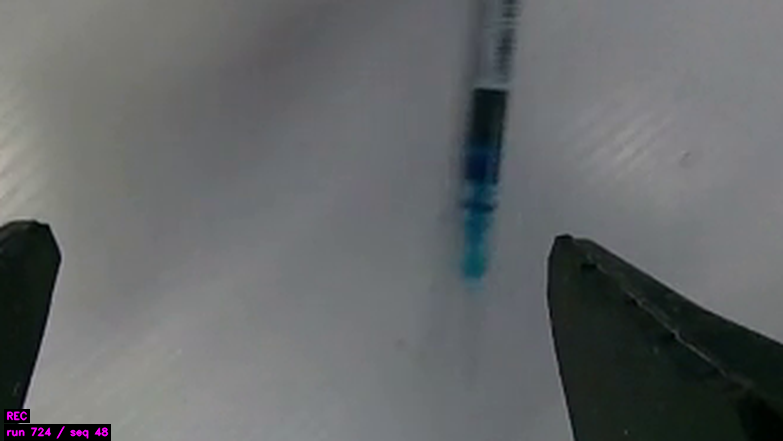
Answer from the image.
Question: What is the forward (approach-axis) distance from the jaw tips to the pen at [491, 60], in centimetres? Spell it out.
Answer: Nine centimetres.

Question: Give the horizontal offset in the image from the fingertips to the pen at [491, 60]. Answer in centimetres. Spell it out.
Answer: Five centimetres to the right.

